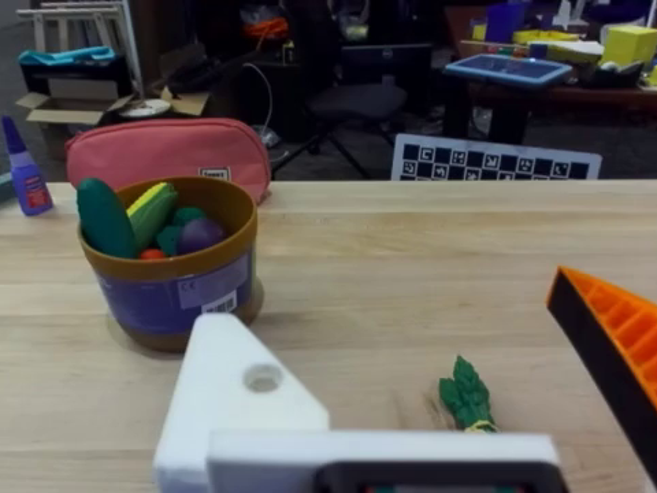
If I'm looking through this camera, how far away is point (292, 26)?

~89.2 in

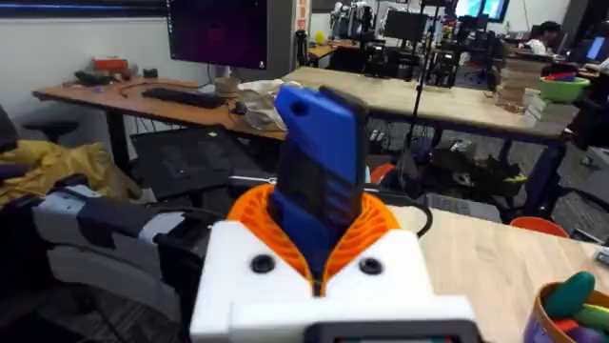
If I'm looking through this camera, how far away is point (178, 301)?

~14.5 in

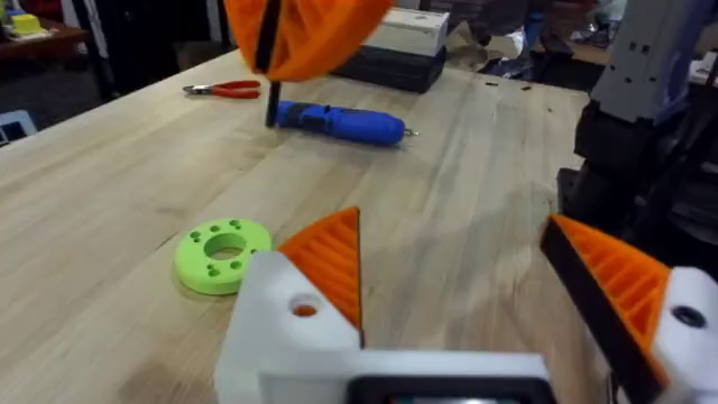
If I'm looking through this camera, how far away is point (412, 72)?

~30.5 in

